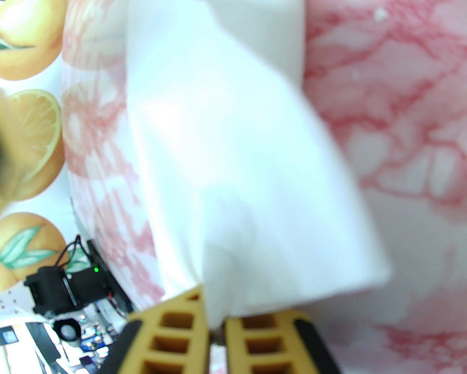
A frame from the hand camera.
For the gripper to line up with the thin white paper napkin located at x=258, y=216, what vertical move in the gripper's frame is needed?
Up by 0.045 meters
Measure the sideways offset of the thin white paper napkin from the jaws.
Right by 0.009 meters
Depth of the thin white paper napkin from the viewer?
Approximately 0.066 meters
